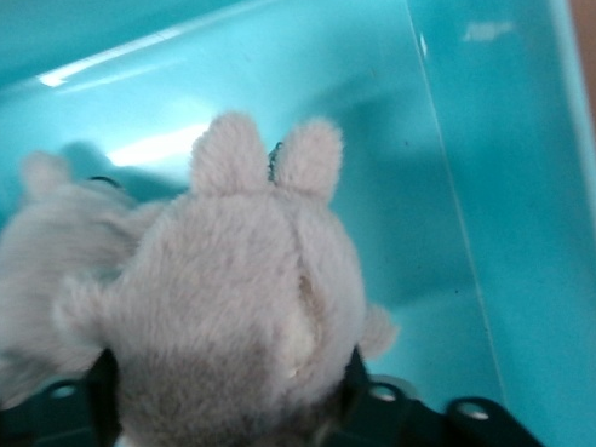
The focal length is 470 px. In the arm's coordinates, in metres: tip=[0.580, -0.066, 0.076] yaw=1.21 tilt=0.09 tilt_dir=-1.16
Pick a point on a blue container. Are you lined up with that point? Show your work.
Blue container: at (403, 16)
Going straight down, the gripper lands at: (234, 363)
Gap right in the image ≈ 0.072 m
Gap up in the image ≈ 0.130 m
Image right, in the arm's axes = (cos(yaw), sin(yaw)) = (cos(1.21), sin(1.21)) = (0.353, 0.936)
Image up, in the arm's axes = (-sin(yaw), cos(yaw)) = (-0.936, 0.353)
Move = gap right * image right + gap up * image up = 0.072 * (0.353, 0.936) + 0.130 * (-0.936, 0.353) = (-0.096, 0.113) m
New position = tip + move = (0.580, -0.066) + (-0.096, 0.113) = (0.484, 0.047) m
Length of the move = sqrt((-0.096)^2 + 0.113^2) = 0.148 m
Lined up (within 0.02 m)? 0.148 >= 0.02, so no
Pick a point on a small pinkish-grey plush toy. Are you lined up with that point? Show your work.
Small pinkish-grey plush toy: at (224, 294)
Going straight down, the gripper lands at: (234, 363)
Gap right in the image ≈ 0.004 m
Gap up in the image ≈ 0.043 m
Image right, in the arm's axes = (cos(yaw), sin(yaw)) = (cos(1.21), sin(1.21)) = (0.353, 0.936)
Image up, in the arm's axes = (-sin(yaw), cos(yaw)) = (-0.936, 0.353)
Move = gap right * image right + gap up * image up = 0.004 * (0.353, 0.936) + 0.043 * (-0.936, 0.353) = (-0.039, 0.019) m
New position = tip + move = (0.580, -0.066) + (-0.039, 0.019) = (0.541, -0.047) m
Length of the move = sqrt((-0.039)^2 + 0.019^2) = 0.043 m
Lined up (within 0.02 m)? 0.043 >= 0.02, so no
